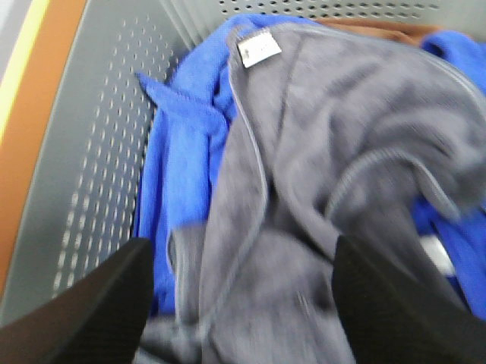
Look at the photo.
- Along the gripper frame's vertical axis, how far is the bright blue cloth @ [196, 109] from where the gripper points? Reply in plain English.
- From the hand camera's perspective, the bright blue cloth @ [196, 109] is offset from the gripper centerline by 0.7 inches up.
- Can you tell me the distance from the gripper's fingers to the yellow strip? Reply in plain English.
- The Euclidean distance from the gripper fingertips to the yellow strip is 5.0 inches.
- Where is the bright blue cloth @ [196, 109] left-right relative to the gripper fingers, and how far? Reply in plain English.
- Measured left/right from the fingertips, the bright blue cloth @ [196, 109] sits 1.1 inches left.
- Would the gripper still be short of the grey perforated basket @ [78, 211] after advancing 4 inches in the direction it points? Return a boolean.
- false
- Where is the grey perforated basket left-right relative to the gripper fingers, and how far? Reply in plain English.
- The lateral shift required before the jaws line up with the grey perforated basket is 3.4 inches left.
